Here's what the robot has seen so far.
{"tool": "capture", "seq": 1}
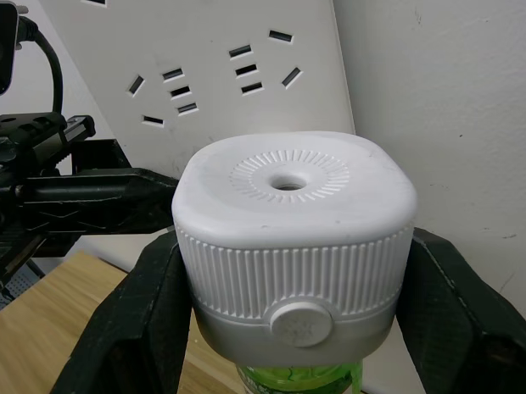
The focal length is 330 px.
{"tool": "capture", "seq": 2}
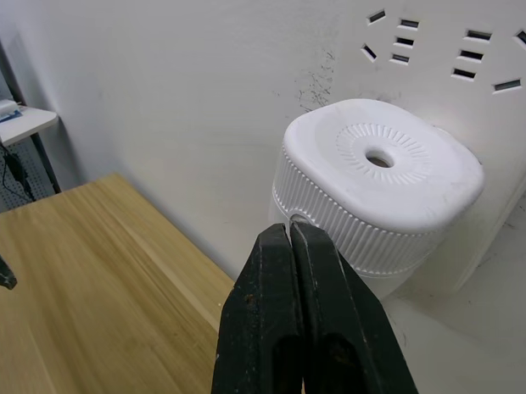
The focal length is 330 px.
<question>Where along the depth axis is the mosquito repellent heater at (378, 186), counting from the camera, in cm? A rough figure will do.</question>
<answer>I'd estimate 10 cm.</answer>
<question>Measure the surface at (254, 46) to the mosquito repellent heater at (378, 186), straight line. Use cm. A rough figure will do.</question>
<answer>Straight line: 16 cm.</answer>
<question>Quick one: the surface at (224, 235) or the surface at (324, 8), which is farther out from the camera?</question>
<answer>The more distant is the surface at (224, 235).</answer>
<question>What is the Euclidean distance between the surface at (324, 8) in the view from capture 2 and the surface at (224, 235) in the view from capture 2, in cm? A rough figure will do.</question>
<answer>Just about 25 cm.</answer>
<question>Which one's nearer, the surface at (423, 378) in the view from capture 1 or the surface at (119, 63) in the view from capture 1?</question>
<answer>Should be the surface at (423, 378) in the view from capture 1.</answer>
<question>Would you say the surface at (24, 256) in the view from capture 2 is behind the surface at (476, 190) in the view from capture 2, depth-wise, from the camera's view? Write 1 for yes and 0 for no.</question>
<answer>1</answer>
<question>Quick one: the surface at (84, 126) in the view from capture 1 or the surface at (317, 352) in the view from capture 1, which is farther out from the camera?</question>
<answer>The surface at (84, 126) in the view from capture 1.</answer>
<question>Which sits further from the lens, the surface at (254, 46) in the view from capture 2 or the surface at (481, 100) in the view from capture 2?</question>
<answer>The surface at (254, 46) in the view from capture 2 is the farther one.</answer>
